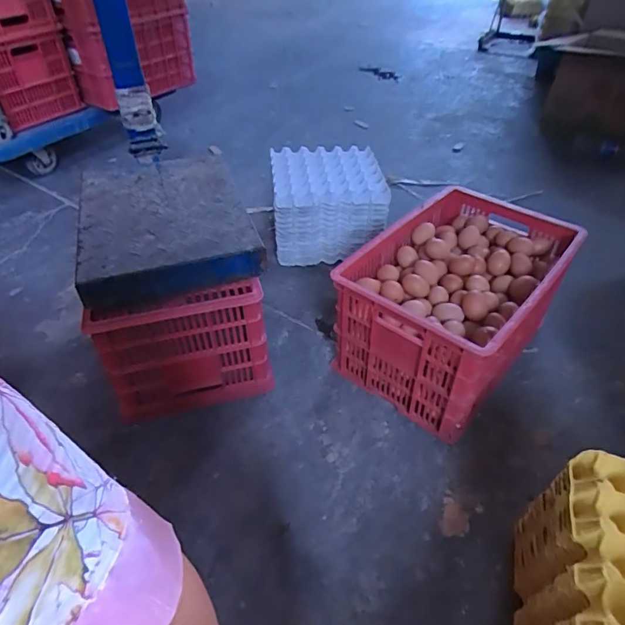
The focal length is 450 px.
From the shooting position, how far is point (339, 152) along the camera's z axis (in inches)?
51.96

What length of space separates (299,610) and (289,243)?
2.822ft

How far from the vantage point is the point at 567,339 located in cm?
103.6

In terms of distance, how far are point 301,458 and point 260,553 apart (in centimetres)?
17.6

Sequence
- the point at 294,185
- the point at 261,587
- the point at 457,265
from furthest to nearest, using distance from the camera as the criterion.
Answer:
the point at 294,185 > the point at 457,265 > the point at 261,587

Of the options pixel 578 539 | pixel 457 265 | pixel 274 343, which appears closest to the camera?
pixel 578 539

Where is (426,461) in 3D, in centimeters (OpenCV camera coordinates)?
(21.1, 27.6, 84.1)

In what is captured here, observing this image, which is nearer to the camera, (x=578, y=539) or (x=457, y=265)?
(x=578, y=539)

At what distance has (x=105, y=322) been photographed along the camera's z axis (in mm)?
763

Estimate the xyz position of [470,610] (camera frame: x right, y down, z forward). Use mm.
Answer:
(227, 428, 654)

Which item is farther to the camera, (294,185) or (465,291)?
(294,185)

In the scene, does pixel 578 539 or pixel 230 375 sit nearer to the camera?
pixel 578 539

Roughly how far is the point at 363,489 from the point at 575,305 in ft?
2.363

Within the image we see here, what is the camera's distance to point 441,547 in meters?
0.728

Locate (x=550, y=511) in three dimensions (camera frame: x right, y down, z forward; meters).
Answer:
(0.321, 0.269, 0.614)

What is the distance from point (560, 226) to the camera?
0.971m

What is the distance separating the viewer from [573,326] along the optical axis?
106.4cm

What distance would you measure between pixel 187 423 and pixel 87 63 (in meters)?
1.374

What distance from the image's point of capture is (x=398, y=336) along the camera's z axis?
0.811 m

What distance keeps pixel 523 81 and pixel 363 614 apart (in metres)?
2.426

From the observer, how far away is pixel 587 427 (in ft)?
2.928

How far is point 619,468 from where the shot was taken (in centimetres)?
55.8

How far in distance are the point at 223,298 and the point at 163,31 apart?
1.435m
